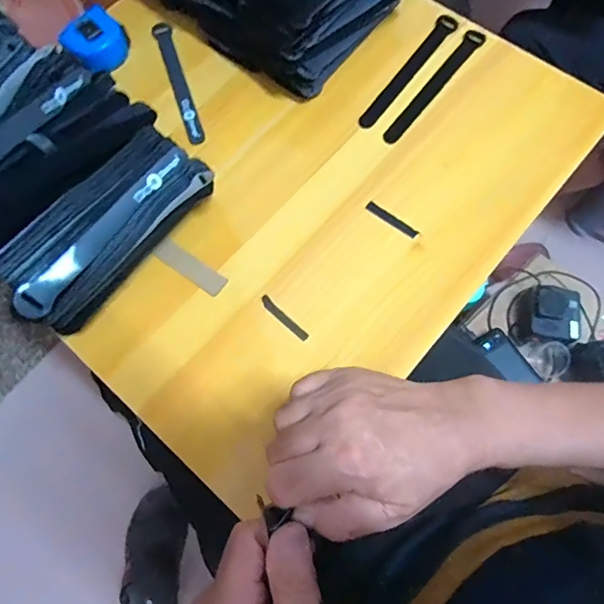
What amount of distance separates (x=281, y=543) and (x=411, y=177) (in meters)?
0.398

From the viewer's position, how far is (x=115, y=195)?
0.434m

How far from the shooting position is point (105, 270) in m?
0.442

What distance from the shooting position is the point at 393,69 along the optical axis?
1.871ft

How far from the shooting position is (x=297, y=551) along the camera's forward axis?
0.809 ft

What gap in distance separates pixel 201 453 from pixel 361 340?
0.591ft

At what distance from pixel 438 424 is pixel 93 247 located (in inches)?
12.86

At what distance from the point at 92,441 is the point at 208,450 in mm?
712

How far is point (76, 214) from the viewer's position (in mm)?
422

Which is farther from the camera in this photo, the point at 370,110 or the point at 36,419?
the point at 36,419

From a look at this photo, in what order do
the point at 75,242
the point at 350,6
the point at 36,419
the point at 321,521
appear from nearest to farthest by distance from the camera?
the point at 321,521
the point at 75,242
the point at 350,6
the point at 36,419

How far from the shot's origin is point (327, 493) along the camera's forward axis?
0.252m

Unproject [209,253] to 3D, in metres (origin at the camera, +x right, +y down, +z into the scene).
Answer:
(-0.123, -0.064, 0.626)

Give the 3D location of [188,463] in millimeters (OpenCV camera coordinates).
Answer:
(-100, 143, 411)

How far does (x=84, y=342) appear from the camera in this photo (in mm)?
472

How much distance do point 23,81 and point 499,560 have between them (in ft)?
1.853

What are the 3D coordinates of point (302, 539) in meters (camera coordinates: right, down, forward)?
(0.000, 0.129, 0.252)

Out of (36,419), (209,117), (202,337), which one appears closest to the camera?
(202,337)

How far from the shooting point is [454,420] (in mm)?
274

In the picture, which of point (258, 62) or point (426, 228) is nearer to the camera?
point (426, 228)

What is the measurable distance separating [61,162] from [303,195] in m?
0.236

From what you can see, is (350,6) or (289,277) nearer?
(289,277)

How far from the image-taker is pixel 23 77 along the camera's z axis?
1.413 feet
